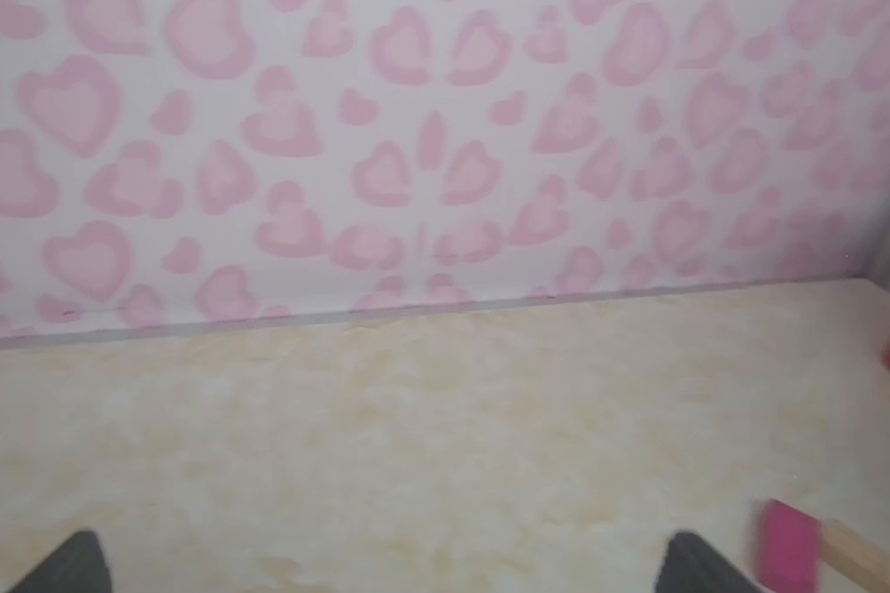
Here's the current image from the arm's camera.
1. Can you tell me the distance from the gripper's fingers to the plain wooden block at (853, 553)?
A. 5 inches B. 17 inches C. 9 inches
B. 17 inches
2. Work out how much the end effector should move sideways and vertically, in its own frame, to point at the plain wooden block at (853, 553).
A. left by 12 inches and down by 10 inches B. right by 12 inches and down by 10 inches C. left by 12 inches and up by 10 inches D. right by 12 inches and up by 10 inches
B. right by 12 inches and down by 10 inches
